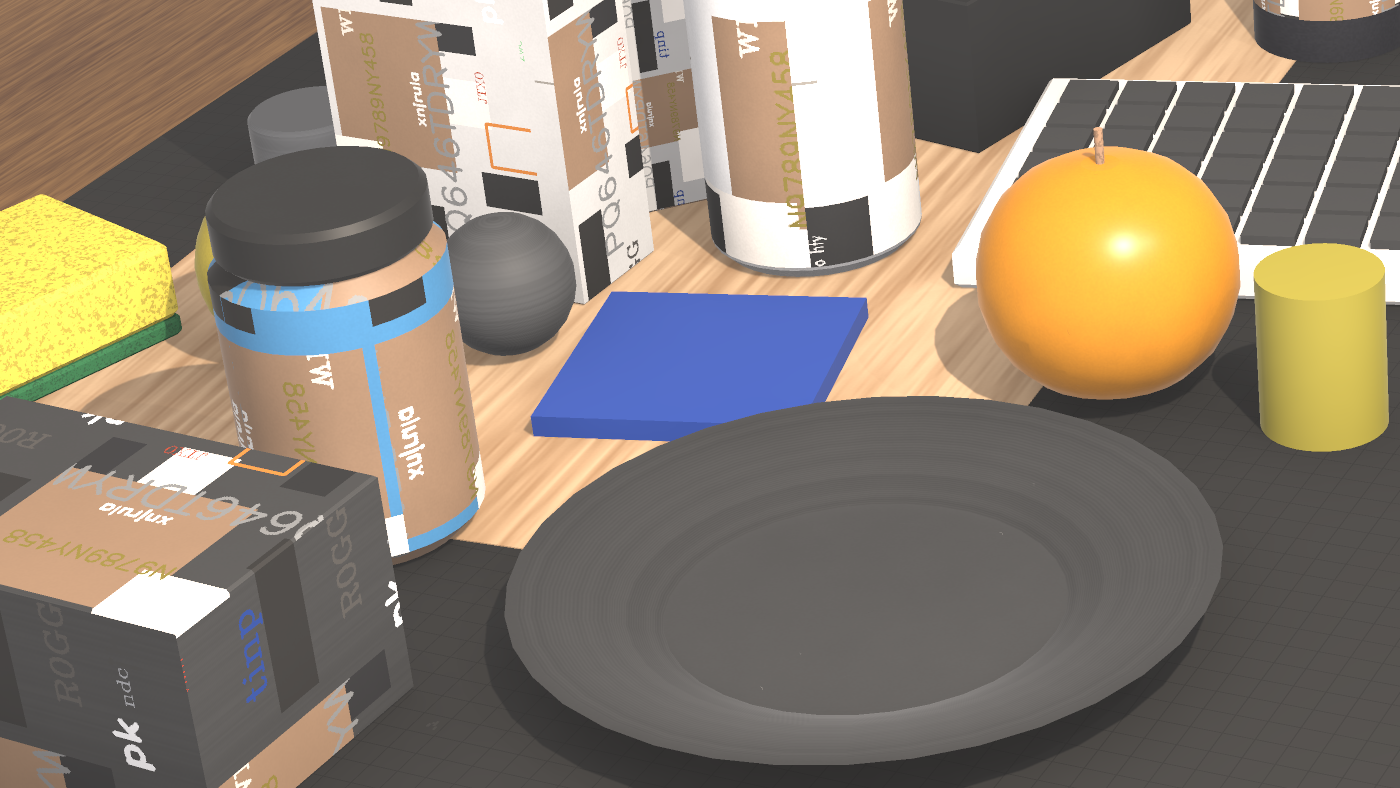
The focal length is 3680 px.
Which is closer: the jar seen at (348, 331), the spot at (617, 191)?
Of the jar seen at (348, 331) and the spot at (617, 191), the one in front from the camera's view is the jar seen at (348, 331).
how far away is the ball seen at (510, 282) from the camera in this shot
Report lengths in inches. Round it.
The camera is separated from the ball seen at (510, 282) by 42 inches.
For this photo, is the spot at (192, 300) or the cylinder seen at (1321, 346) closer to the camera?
Of the cylinder seen at (1321, 346) and the spot at (192, 300), the one nearer the lens is the cylinder seen at (1321, 346).
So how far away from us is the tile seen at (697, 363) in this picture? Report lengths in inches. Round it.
The camera sees the tile seen at (697, 363) at a depth of 42 inches.
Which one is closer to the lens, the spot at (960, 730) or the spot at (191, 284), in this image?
Looking at the spot at (960, 730) and the spot at (191, 284), the camera sits closer to the spot at (960, 730).
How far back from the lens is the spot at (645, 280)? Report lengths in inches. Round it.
The z-distance from the camera to the spot at (645, 280) is 45 inches.
